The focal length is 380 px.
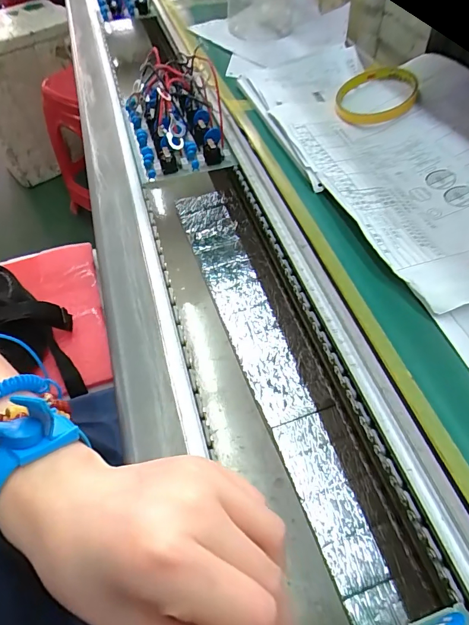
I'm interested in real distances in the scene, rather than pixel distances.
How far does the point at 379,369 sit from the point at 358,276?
8.7 cm

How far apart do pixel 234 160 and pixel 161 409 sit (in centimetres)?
27.5

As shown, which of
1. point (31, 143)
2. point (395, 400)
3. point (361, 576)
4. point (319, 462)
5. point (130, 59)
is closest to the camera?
point (395, 400)

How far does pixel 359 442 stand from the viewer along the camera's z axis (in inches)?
10.33

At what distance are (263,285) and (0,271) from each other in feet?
1.370

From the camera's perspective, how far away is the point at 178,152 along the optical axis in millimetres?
396

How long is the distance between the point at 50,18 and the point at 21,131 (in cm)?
41.2

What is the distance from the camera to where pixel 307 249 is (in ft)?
1.016

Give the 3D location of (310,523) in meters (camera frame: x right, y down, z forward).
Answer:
(0.058, 0.161, 0.293)

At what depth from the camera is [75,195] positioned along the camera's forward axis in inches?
54.56

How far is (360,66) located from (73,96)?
3.037 feet

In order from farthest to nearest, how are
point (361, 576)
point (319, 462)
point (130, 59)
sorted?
point (130, 59), point (319, 462), point (361, 576)

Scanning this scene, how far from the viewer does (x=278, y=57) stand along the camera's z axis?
0.487 meters

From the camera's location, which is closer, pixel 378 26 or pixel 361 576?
pixel 361 576

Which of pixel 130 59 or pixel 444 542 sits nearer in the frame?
pixel 444 542

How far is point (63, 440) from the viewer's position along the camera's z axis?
0.192 metres

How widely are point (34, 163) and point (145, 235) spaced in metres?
1.504

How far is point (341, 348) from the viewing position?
0.863 feet

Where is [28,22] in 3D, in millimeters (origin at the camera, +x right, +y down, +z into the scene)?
(-789, -1113, 1468)

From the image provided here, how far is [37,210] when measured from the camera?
1906 mm

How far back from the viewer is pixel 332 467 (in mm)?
314

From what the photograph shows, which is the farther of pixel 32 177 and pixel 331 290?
pixel 32 177

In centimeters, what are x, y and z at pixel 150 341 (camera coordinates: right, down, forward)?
(-5.8, 2.0, 26.2)
